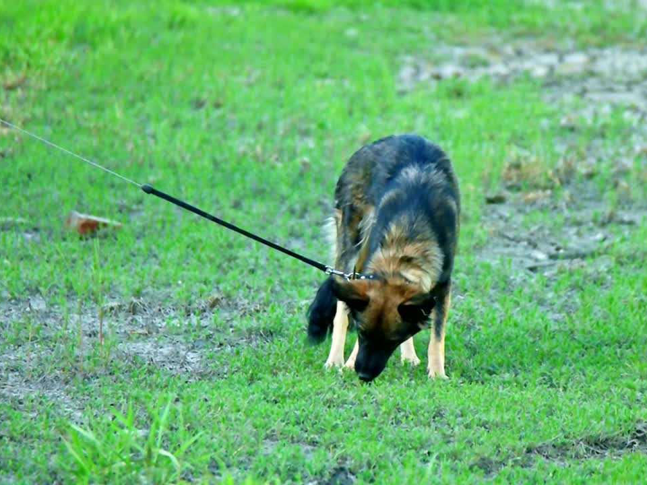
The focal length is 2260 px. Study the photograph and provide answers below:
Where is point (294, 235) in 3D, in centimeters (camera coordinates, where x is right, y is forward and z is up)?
(-25, 1944, 6)

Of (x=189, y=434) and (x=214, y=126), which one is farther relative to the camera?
(x=214, y=126)

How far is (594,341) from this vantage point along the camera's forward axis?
50.8ft

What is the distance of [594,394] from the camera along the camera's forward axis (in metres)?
13.7

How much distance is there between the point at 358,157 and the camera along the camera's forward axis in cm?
1538

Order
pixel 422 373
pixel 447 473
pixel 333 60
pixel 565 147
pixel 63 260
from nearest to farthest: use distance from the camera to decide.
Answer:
pixel 447 473
pixel 422 373
pixel 63 260
pixel 565 147
pixel 333 60

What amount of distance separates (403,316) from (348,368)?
128 cm

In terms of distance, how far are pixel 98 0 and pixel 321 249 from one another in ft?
48.2

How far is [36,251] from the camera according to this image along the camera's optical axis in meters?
17.6

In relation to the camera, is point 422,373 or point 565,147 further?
point 565,147

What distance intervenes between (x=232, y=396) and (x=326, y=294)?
2130mm

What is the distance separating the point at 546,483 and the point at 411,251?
2.74m

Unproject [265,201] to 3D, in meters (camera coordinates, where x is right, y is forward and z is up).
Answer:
(-0.54, 20.78, 0.37)

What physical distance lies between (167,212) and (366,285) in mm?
7275

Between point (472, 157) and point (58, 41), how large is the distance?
24.8 feet

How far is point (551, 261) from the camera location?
1875cm

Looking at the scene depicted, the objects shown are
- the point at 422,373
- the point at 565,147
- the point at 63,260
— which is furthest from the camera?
the point at 565,147

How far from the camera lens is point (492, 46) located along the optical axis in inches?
1292

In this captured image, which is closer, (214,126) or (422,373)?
(422,373)

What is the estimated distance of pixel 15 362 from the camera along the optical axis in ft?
44.8

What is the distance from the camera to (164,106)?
2525 centimetres

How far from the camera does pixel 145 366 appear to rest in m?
13.8

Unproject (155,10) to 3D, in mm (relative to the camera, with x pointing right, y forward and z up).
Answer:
(-2433, 32746, 3360)
